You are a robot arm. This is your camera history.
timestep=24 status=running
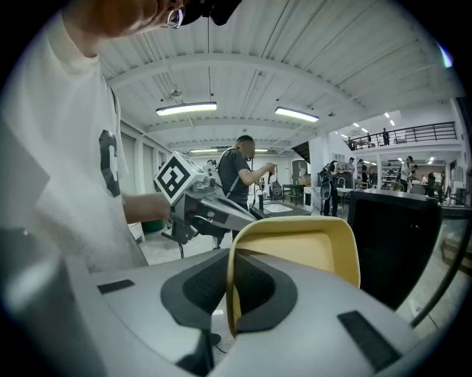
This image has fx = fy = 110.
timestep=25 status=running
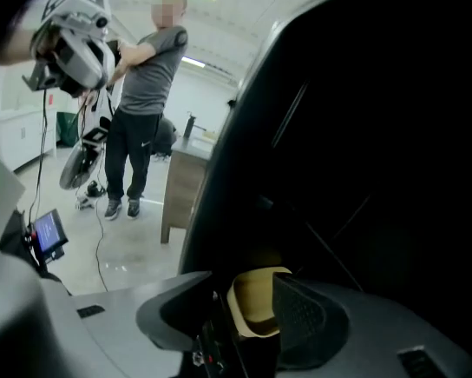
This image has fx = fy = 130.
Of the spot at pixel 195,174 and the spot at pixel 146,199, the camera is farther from the spot at pixel 146,199.
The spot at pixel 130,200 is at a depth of 3.3 feet.
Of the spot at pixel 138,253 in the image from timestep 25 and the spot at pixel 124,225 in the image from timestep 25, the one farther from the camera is the spot at pixel 124,225 in the image from timestep 25.
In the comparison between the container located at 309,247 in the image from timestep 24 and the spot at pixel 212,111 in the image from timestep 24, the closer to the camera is the container located at 309,247 in the image from timestep 24.
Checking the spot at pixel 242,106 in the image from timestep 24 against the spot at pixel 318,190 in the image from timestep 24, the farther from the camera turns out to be the spot at pixel 318,190 in the image from timestep 24.
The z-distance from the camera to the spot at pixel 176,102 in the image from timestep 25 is 13.2 feet.
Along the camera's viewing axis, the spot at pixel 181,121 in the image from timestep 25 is 14.2 feet out.
